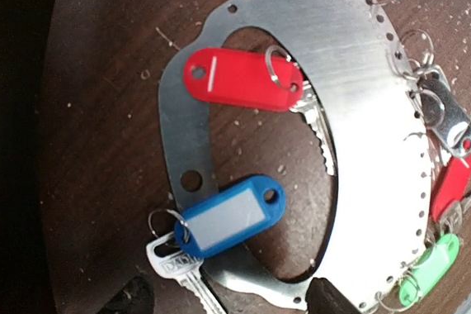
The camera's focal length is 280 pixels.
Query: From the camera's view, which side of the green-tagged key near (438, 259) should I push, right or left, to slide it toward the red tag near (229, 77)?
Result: right
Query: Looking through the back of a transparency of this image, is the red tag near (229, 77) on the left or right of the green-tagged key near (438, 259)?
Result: right
